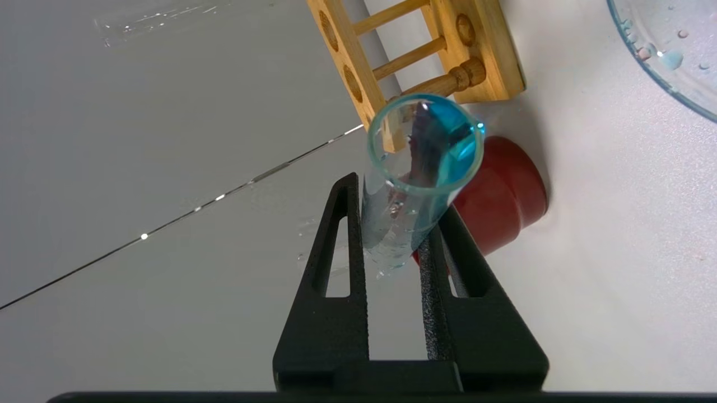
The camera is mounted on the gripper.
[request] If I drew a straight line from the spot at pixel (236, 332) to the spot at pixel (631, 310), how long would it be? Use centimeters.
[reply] Around 40.3 cm.
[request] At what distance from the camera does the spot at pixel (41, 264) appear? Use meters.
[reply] Around 0.387 m.
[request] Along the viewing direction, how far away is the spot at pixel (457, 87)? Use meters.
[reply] Around 0.213 m.
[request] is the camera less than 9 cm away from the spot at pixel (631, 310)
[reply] No.
